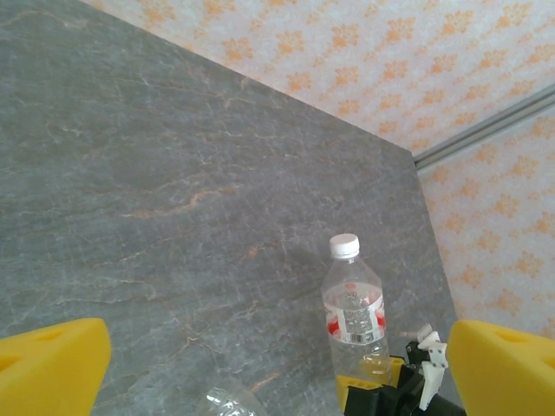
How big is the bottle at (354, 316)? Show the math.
Physical size ≈ 17.5 cm
Edges: (344, 234), (363, 379)
Size in the image = √((363 − 344)² + (379 − 234)²) = 146 px
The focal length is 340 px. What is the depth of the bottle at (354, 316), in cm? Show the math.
Depth = focal length × physical size ÷ size in the image = 340 × 17.5 ÷ 146 = 40.8 cm
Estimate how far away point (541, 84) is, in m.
0.734
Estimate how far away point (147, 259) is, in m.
0.406
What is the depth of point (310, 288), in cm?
54.4
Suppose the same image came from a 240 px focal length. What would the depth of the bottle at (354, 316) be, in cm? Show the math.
Depth = focal length × physical size ÷ size in the image = 240 × 17.5 ÷ 146 = 28.8 cm
